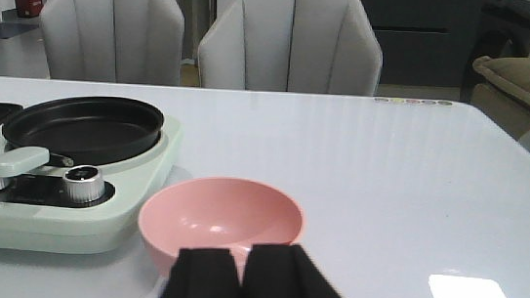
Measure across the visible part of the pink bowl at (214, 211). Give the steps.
Physical span ≈ 12.8 cm
Edges: (140, 228), (303, 224)
Apparent span = √((303 - 140)² + (228 - 224)²) = 163 px
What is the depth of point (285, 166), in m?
0.610
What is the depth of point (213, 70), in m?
1.286
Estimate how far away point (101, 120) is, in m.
0.580
